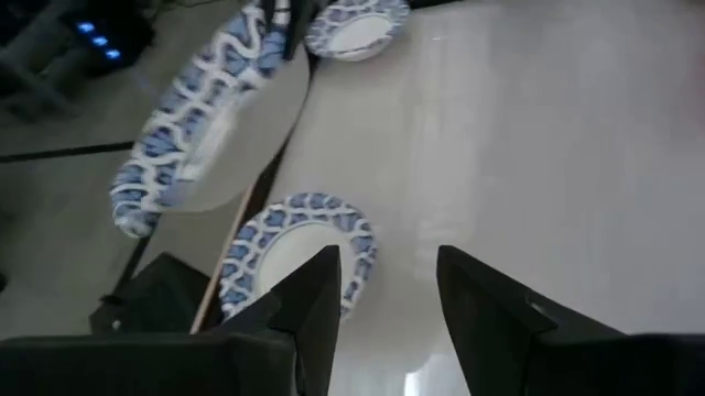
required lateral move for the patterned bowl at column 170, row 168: left
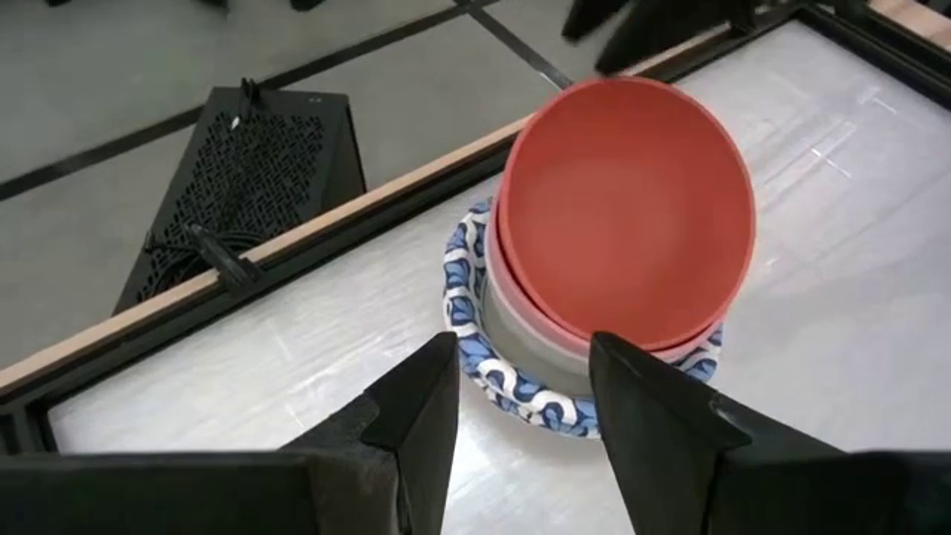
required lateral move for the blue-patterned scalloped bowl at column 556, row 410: right
